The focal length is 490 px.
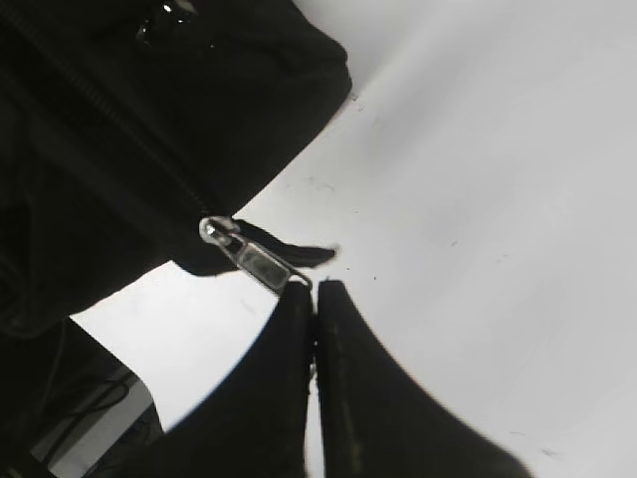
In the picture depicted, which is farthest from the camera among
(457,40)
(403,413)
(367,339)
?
(457,40)

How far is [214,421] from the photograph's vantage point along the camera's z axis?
0.218ft

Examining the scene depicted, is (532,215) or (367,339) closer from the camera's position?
(367,339)

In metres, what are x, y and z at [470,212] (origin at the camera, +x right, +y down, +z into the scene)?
(0.099, -0.006, 0.325)

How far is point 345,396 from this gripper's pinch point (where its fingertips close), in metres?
0.048

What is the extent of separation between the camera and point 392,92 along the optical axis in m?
0.312

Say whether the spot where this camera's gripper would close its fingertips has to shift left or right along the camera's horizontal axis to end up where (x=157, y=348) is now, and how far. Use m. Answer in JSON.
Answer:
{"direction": "left", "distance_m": 0.114}

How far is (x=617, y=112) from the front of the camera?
1.022ft

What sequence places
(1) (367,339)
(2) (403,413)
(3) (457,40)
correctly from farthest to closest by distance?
(3) (457,40) → (1) (367,339) → (2) (403,413)

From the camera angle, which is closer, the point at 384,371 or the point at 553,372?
the point at 384,371

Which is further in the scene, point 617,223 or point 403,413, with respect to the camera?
point 617,223

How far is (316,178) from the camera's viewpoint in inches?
12.71

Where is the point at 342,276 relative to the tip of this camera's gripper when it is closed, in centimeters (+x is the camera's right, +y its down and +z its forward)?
(1.6, 1.3, 21.4)

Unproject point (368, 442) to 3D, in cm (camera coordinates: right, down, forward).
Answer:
(0.6, 2.7, 6.1)

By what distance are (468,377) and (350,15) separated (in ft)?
0.840

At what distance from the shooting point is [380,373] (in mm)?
79

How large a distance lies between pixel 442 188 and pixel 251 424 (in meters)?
0.276

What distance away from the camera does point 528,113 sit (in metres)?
0.313

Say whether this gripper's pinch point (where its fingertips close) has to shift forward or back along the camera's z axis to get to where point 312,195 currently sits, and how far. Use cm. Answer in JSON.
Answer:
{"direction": "forward", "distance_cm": 20.4}

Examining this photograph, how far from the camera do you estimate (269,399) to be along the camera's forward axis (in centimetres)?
7.2

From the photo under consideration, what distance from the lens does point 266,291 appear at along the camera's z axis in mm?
338

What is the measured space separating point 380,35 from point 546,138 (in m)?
0.125

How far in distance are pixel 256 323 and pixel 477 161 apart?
185 mm

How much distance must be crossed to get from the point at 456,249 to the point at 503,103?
0.099 meters

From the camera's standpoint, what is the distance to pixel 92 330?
34.5cm

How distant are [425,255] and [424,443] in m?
0.277

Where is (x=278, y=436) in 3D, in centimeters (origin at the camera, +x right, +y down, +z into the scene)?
(-0.5, 2.7, 6.2)
